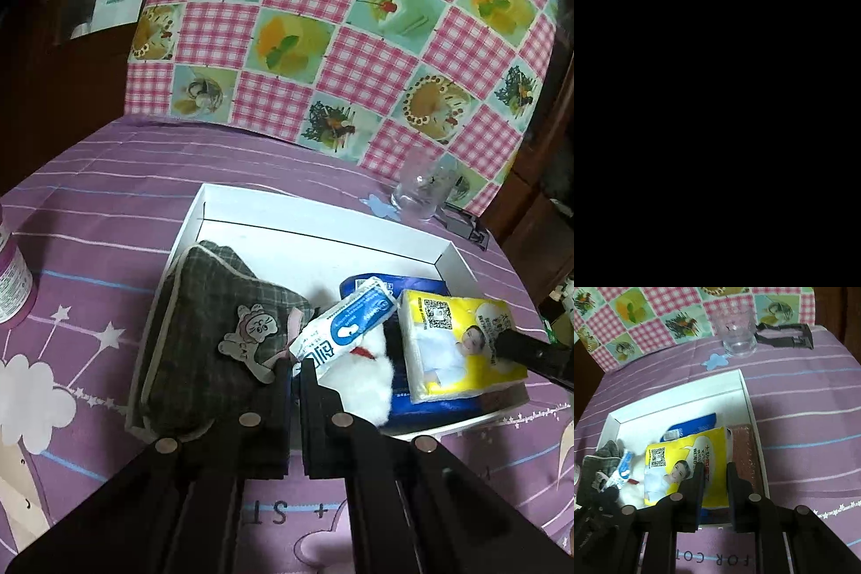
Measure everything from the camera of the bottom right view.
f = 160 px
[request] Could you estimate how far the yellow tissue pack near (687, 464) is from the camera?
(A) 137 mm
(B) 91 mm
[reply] A
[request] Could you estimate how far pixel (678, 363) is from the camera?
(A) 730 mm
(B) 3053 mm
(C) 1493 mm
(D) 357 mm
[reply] D
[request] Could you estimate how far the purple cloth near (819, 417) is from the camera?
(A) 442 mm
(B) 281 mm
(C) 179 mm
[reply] C
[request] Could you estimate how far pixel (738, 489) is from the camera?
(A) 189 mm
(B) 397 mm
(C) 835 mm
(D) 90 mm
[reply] D
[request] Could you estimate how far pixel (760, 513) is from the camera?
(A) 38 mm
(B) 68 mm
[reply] B
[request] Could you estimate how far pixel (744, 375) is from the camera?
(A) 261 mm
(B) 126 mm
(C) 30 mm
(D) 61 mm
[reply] A
